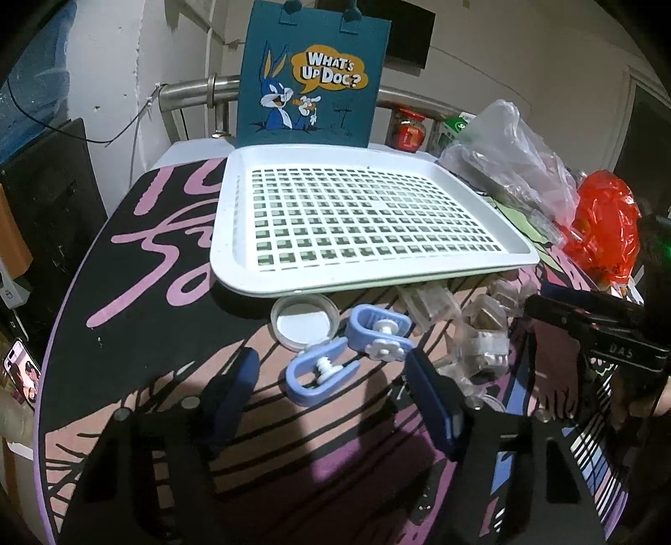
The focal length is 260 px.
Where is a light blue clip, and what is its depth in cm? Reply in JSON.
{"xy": [385, 330], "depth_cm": 15.2}
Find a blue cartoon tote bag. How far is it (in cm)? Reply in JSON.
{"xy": [310, 74], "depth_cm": 35.1}
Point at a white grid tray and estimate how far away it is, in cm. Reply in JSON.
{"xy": [308, 218], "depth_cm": 22.9}
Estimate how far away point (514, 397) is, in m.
0.138
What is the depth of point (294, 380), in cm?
11.6
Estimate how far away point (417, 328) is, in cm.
17.3
